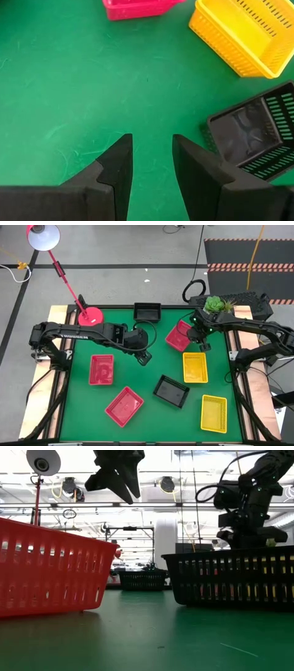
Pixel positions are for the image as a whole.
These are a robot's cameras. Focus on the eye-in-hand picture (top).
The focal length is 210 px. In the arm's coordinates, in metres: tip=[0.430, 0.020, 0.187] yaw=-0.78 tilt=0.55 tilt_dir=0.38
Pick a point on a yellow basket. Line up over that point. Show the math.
Yellow basket: pixel (249, 30)
Going straight down, the gripper lands at: (110, 141)
Error right in the image ≈ 0.236 m
Error up in the image ≈ 0.188 m
Image right, in the arm's axes = (cos(yaw), sin(yaw)) = (cos(-0.78), sin(-0.78)) = (0.711, -0.703)
Image up, in the arm's axes = (-sin(yaw), cos(yaw)) = (0.703, 0.711)
Move = error right × image right + error up × image up = 0.236 × (0.711, -0.703) + 0.188 × (0.703, 0.711) = (0.300, -0.032) m
Goal = tip + move = (0.430, 0.020) + (0.300, -0.032) = (0.730, -0.012) m
Length of the move = √(0.300² + (-0.032)²) = 0.302 m
Lined up before moving (within 0.02 m)? 0.302 ≥ 0.02, so no
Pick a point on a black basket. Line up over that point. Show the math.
Black basket: pixel (262, 129)
Going straight down, the gripper lands at: (110, 141)
Error right in the image ≈ 0.254 m
Error up in the image ≈ 0.019 m
Image right, in the arm's axes = (cos(yaw), sin(yaw)) = (cos(-0.78), sin(-0.78)) = (0.711, -0.703)
Image up, in the arm's axes = (-sin(yaw), cos(yaw)) = (0.703, 0.711)
Move = error right × image right + error up × image up = 0.254 × (0.711, -0.703) + 0.019 × (0.703, 0.711) = (0.194, -0.165) m
Goal = tip + move = (0.430, 0.020) + (0.194, -0.165) = (0.624, -0.145) m
Length of the move = √(0.194² + (-0.165)²) = 0.255 m
Lined up before moving (within 0.02 m)? 0.255 ≥ 0.02, so no
